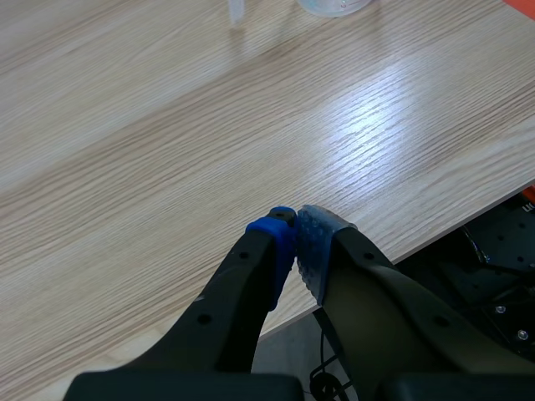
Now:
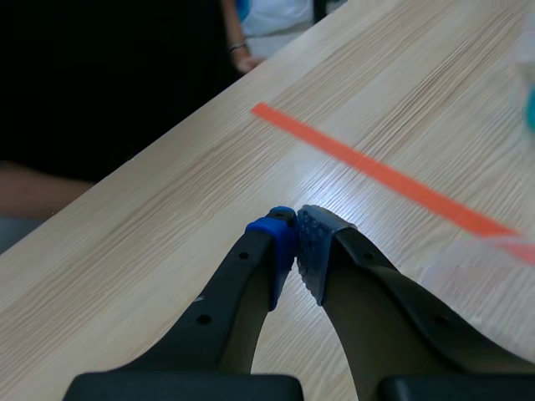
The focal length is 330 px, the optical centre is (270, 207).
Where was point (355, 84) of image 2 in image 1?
out of view
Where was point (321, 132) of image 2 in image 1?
out of view
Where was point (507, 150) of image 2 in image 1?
out of view
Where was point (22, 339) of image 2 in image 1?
out of view
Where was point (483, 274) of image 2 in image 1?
out of view
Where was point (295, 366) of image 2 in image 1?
out of view
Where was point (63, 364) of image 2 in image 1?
out of view
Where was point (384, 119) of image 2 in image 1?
out of view
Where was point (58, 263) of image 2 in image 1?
out of view
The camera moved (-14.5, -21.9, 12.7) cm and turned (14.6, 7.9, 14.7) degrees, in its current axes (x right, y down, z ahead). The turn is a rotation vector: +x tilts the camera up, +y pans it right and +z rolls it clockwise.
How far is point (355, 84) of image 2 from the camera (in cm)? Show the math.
Match in image 1: out of view, so can't triangulate
Estimated depth ≈ 38.3 cm
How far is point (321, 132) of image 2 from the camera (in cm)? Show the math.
Match in image 1: out of view, so can't triangulate
Estimated depth ≈ 35.0 cm
